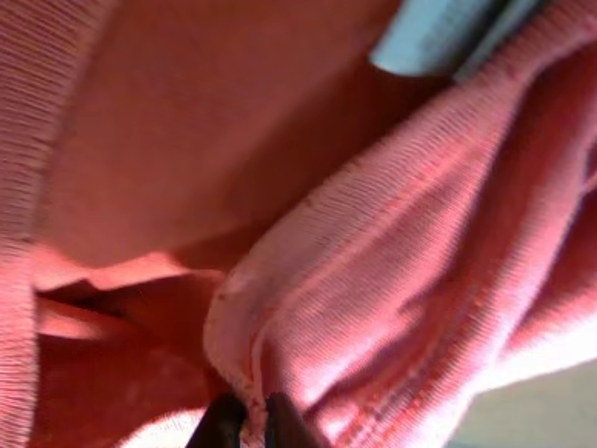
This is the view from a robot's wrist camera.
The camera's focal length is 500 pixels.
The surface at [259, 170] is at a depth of 12.0cm.
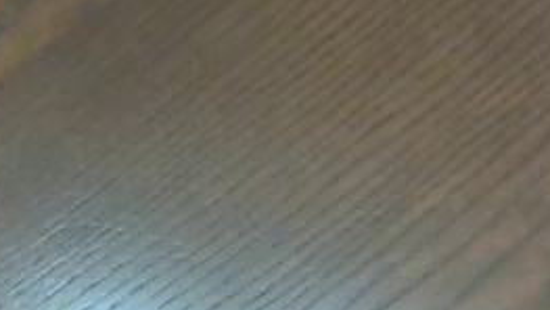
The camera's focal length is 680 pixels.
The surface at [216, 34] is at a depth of 23.3cm.
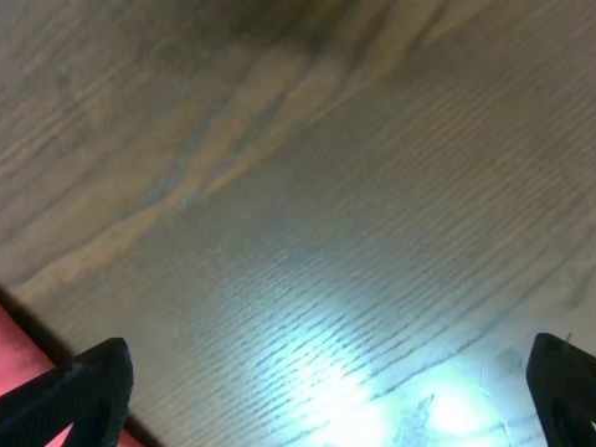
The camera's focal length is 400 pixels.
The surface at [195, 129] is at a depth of 23.6cm.
